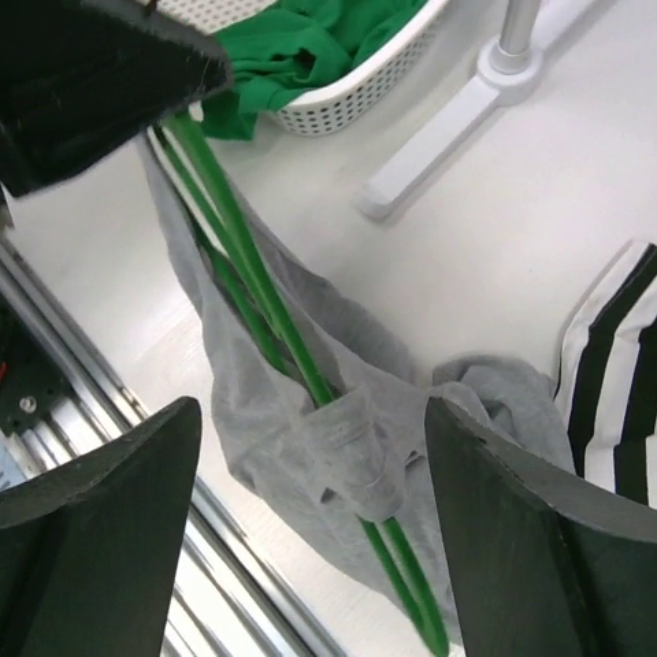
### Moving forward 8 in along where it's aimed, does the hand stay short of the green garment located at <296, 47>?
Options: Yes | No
Yes

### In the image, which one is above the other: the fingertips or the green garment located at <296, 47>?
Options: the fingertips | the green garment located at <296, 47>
the green garment located at <296, 47>

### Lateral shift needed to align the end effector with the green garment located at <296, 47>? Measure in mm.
left 18 mm

